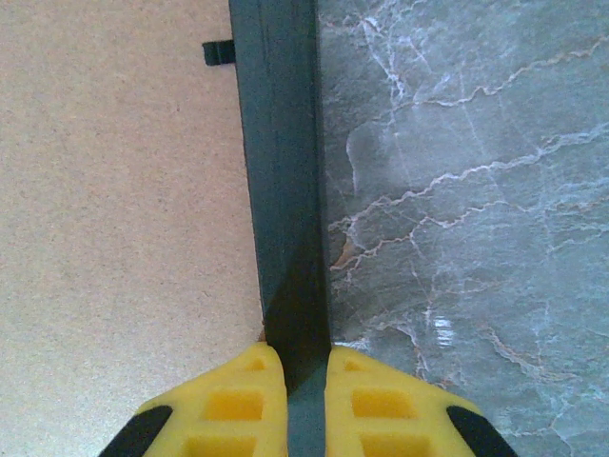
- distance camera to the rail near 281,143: 0.078 m.
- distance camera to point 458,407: 0.063 m.
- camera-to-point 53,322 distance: 0.109 m.
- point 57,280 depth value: 0.104 m.
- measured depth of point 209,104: 0.085 m.
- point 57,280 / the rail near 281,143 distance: 0.078 m.
